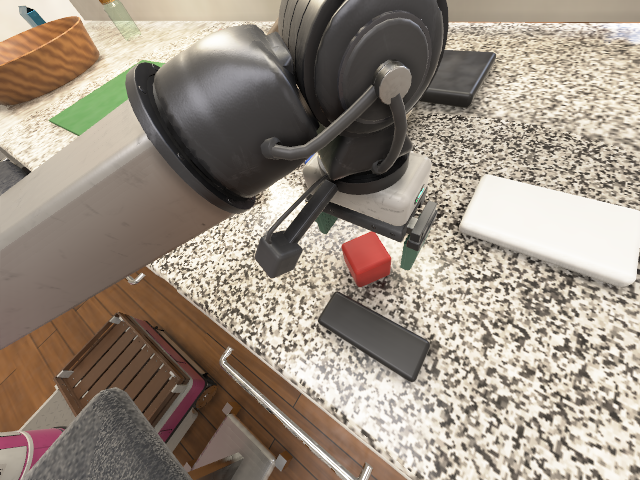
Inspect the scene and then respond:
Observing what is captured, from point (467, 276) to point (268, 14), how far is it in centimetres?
112.4

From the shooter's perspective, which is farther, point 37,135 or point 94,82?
point 94,82

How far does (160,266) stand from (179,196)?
36.7 cm

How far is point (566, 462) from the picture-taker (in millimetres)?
224

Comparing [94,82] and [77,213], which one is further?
[94,82]

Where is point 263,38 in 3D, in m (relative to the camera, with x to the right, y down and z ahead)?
(-0.028, -0.099, 0.123)

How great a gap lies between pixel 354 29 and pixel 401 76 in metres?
0.026

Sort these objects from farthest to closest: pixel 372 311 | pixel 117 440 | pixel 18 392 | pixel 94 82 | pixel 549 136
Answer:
pixel 18 392 → pixel 94 82 → pixel 117 440 → pixel 549 136 → pixel 372 311

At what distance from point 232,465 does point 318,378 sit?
92.2 cm

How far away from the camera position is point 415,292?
1.075 feet

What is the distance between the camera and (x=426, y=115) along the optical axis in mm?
509

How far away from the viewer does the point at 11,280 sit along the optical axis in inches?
5.91

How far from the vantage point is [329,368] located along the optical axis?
30.1cm

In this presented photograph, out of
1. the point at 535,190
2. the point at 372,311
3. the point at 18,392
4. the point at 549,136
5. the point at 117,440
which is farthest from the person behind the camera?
the point at 18,392

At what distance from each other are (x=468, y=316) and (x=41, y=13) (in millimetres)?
3009

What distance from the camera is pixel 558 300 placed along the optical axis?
0.291 m

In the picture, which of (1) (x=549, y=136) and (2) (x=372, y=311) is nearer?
(2) (x=372, y=311)

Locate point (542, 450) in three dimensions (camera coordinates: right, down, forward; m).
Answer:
(0.205, 0.194, 0.230)

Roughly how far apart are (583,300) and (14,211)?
50.0 cm

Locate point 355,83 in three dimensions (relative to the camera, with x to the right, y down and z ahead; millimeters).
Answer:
(16, -69, 110)

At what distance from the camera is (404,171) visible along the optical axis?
0.183 m

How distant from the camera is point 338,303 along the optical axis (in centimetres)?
32.6

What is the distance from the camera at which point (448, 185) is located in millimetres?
407
